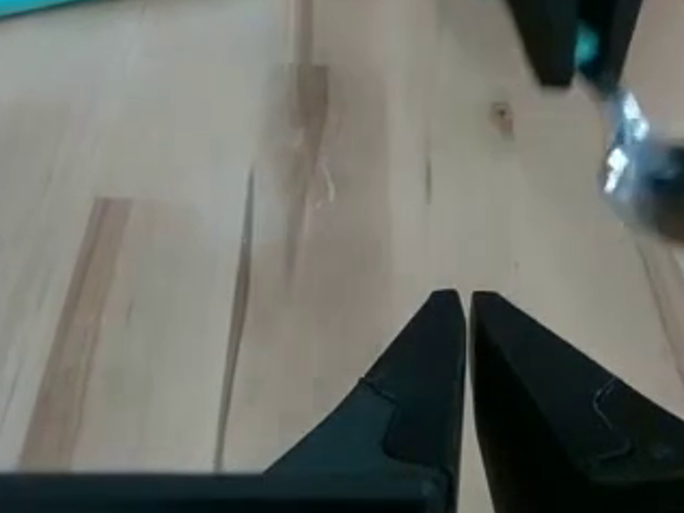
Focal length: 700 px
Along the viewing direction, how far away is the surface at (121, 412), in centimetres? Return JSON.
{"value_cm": 17.7}
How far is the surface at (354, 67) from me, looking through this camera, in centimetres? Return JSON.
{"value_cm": 25.1}
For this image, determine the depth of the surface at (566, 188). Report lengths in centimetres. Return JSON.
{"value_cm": 22.3}
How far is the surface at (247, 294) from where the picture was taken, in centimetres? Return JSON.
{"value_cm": 19.7}
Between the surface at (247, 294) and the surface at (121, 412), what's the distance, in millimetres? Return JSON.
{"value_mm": 43}
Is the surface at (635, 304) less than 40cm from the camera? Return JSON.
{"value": true}
